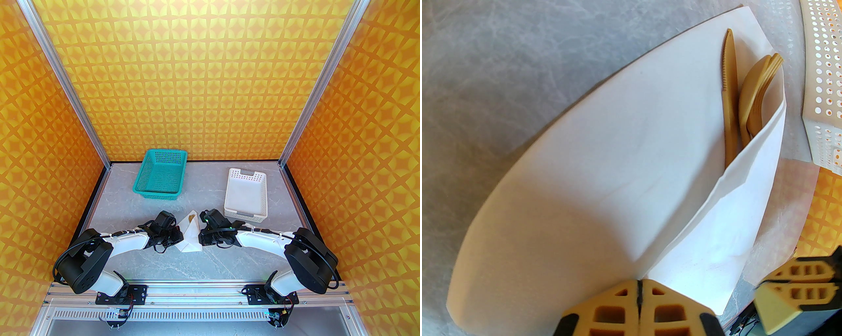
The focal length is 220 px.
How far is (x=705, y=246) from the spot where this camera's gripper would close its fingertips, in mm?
49

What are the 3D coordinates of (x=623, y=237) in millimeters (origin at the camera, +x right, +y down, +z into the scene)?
(-3, 23, 79)

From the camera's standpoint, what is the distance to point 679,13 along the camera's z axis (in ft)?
0.23

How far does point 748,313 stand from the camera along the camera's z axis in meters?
0.31

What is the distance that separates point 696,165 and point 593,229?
0.05 metres

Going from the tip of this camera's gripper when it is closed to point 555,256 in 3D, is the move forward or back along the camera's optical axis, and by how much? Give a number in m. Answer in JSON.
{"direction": "back", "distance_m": 0.026}

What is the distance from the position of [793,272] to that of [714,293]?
0.07 meters

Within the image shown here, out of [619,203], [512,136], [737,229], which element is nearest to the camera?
[512,136]

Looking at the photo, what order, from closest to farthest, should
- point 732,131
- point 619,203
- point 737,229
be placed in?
point 619,203 → point 732,131 → point 737,229

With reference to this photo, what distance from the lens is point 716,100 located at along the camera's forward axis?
0.09 meters

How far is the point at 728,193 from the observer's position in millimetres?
107

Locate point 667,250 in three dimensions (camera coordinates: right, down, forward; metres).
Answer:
(0.015, 0.034, 0.094)

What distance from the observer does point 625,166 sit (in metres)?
0.07

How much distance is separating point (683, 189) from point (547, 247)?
0.06 meters

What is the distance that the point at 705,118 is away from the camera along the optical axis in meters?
0.09

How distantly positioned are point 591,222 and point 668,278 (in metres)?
0.06

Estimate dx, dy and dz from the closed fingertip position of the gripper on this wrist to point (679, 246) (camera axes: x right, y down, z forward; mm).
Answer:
(27, -12, 7)

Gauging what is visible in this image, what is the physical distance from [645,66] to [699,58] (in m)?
0.03

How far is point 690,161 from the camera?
88 millimetres

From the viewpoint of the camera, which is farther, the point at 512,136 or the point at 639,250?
the point at 639,250

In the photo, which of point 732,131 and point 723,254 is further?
point 723,254

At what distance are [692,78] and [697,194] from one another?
0.164 feet

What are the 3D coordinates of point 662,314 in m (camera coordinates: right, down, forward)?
(0.011, 0.052, 0.069)

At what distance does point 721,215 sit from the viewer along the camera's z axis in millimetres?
110

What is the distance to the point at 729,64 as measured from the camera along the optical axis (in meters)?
0.09

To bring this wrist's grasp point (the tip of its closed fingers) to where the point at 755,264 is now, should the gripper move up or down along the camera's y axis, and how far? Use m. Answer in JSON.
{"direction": "down", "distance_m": 0.060}

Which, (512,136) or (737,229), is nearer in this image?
(512,136)
